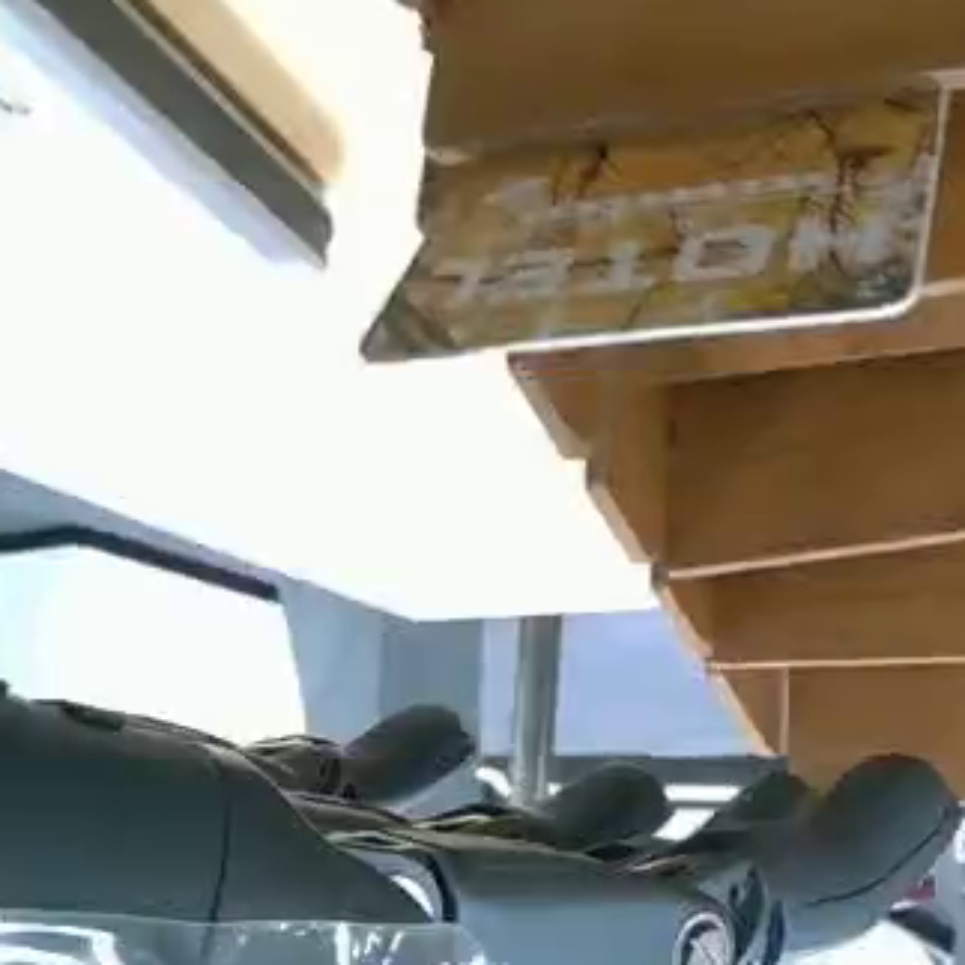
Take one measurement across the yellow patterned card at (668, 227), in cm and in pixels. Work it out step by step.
Real span ≈ 5.3 cm
Opposite edges: (418, 257), (934, 197)
Span in pixels = √((934 − 418)² + (257 − 197)²) = 519 px
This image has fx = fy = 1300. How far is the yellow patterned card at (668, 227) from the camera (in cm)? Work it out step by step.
Depth = focal length × real span / span in pixels = 1300 × 5.3 / 519 = 13.3 cm
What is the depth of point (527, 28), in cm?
15.1
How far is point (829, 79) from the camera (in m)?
0.133
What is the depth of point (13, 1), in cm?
22.0
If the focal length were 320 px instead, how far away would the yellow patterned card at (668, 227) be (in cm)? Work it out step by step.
Depth = focal length × real span / span in pixels = 320 × 5.3 / 519 = 3.3 cm
